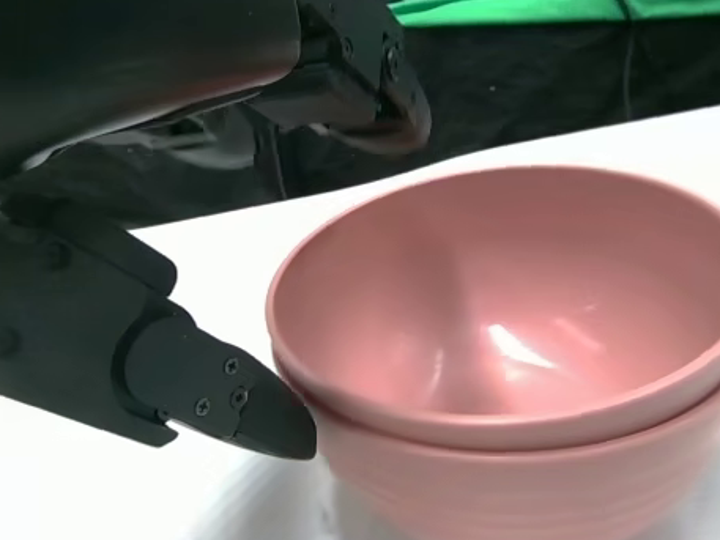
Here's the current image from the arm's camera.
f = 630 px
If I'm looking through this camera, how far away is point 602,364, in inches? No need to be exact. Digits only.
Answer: 8
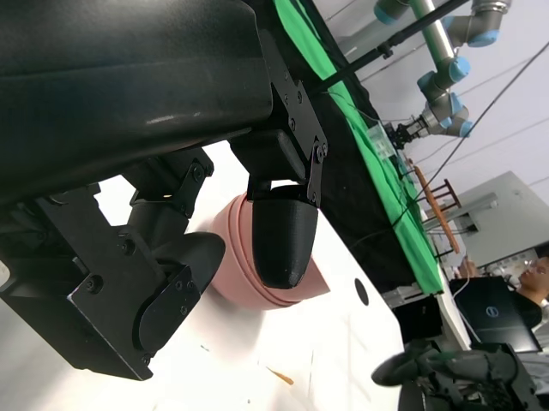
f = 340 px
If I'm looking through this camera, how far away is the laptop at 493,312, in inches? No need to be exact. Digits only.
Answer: 58
